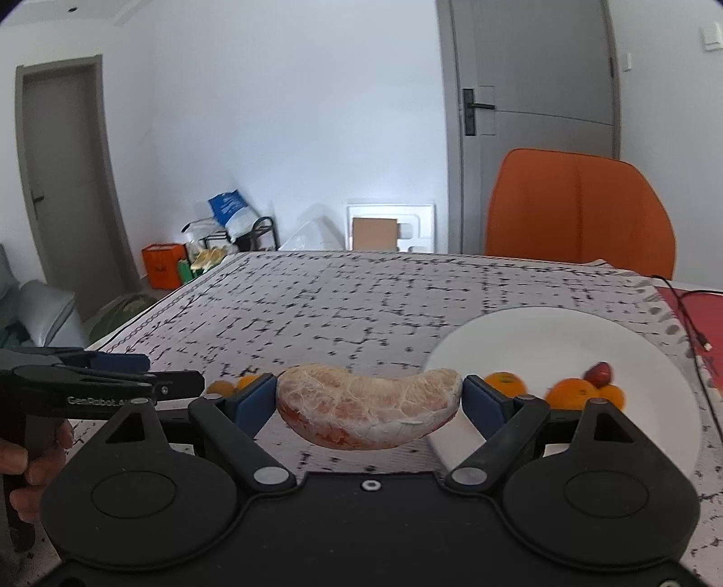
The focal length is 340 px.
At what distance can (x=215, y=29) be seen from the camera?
1.392 m

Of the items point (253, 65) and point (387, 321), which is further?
point (253, 65)

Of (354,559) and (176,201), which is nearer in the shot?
(354,559)

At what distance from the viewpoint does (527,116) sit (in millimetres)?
1275

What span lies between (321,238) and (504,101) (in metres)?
1.121

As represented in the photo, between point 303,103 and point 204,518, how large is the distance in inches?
73.78

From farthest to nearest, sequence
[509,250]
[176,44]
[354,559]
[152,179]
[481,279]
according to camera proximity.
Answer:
[152,179] > [176,44] > [509,250] > [481,279] > [354,559]

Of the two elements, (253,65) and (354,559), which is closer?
(354,559)

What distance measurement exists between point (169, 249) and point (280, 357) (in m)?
2.231

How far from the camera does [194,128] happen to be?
175.2 centimetres

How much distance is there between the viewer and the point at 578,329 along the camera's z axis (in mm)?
245

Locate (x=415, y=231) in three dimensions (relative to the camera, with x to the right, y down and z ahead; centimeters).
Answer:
(22.3, -33.8, 168.3)

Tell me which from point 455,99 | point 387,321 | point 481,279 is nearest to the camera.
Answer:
point 387,321

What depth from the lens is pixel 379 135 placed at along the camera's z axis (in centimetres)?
153.8

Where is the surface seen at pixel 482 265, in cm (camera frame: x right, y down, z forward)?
(15.3, -4.4, 44.5)

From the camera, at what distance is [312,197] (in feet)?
5.876

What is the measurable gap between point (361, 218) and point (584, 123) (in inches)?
49.03

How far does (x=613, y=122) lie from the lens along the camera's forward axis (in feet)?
3.715

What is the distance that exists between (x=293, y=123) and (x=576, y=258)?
1562mm

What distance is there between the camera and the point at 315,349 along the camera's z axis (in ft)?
0.974

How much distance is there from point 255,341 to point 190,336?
0.291ft

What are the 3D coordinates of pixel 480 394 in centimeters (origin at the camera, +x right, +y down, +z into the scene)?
(3.8, 3.3, 10.9)

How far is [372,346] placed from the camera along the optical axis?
296 mm
